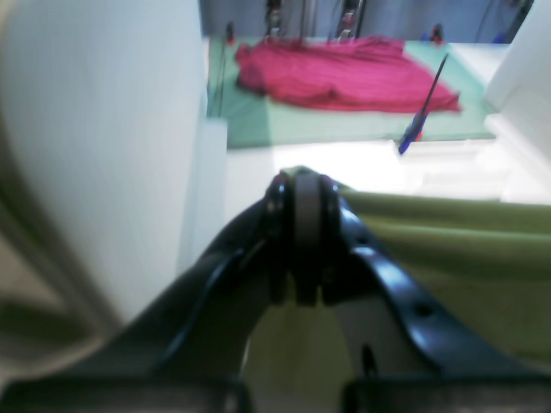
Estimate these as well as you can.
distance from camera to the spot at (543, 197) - 64.8 cm
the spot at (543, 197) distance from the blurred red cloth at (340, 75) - 64.7 cm
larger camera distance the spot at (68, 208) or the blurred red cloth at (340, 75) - The blurred red cloth at (340, 75)
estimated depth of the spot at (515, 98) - 77.6 cm
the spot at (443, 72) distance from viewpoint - 100.7 cm
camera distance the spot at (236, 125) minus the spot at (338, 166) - 11.0 cm
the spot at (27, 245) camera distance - 16.6 cm
